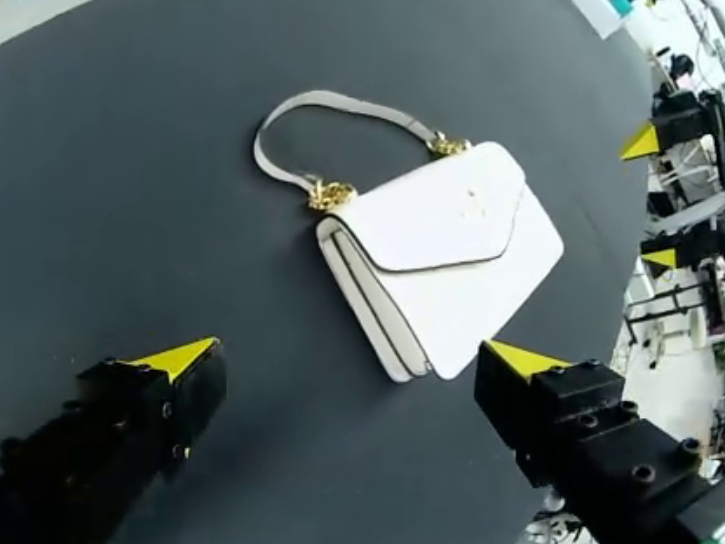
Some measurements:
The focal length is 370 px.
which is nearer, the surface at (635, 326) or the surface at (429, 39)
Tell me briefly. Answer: It looks like the surface at (429, 39) is nearer.
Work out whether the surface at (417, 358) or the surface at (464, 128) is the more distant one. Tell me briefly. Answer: The surface at (464, 128) is more distant.
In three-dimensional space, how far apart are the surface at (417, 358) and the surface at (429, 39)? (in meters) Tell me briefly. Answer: My estimate is 0.392 m.
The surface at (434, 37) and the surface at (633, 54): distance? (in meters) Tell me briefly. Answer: They're about 1.873 m apart.
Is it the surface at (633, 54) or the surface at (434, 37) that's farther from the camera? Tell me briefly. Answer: The surface at (633, 54) is deeper.
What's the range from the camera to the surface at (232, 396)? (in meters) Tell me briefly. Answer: It's roughly 0.222 m from the lens.
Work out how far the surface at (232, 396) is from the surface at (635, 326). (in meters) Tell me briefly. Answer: roughly 2.749 m
